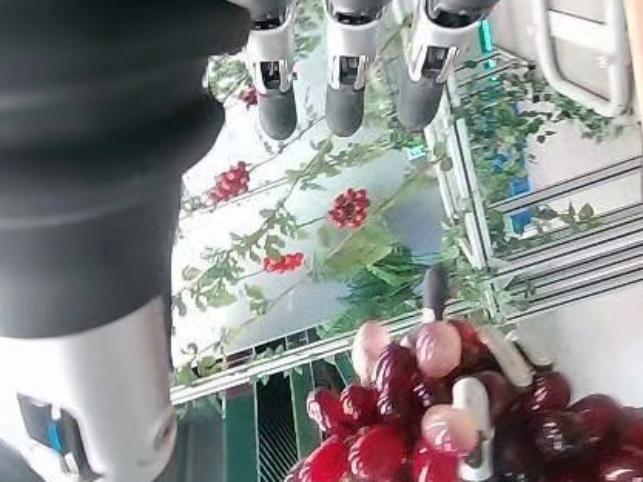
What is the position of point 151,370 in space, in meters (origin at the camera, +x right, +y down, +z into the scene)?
(-0.029, 0.022, 0.080)

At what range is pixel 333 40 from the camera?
0.18 m

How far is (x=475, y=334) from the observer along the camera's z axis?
0.933 ft

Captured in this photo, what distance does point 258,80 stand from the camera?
0.18m

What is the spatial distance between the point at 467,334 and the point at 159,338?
0.758ft

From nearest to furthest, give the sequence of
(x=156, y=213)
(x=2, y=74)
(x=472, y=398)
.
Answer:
(x=2, y=74)
(x=156, y=213)
(x=472, y=398)

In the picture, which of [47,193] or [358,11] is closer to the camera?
[47,193]

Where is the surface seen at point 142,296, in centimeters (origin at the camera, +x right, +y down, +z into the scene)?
(-2.7, 0.8, 7.3)

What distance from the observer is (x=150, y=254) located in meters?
0.07

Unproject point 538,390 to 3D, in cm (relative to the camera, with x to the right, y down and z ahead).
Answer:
(11.4, 8.0, 27.0)

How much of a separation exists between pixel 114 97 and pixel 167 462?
73mm

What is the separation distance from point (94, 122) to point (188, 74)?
0.01m

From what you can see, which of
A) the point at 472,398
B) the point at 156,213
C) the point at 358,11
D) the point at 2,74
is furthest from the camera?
the point at 472,398

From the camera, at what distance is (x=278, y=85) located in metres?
0.18

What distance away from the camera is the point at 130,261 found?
0.223 ft

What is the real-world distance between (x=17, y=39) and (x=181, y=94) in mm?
20

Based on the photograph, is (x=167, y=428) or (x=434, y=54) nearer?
(x=167, y=428)

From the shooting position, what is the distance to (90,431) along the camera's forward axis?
0.08 m

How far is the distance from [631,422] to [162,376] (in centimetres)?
25.7

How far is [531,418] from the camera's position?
263 mm

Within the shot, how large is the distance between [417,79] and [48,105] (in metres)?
0.14

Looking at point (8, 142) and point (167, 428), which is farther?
point (167, 428)

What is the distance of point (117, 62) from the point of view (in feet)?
0.17
